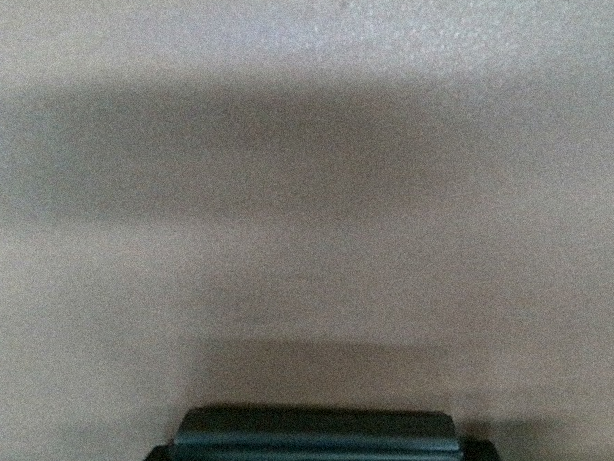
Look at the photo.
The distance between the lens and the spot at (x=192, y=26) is 12.0 cm.
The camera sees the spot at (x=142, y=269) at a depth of 13.6 cm.
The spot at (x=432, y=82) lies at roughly 11.7 cm from the camera.
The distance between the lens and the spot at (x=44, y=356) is 14.5 cm.
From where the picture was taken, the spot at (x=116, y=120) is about 12.7 cm away.
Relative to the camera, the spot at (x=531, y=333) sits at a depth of 13.0 cm.
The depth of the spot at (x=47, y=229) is 13.5 cm.
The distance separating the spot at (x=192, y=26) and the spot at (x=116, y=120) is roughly 2.7 cm.
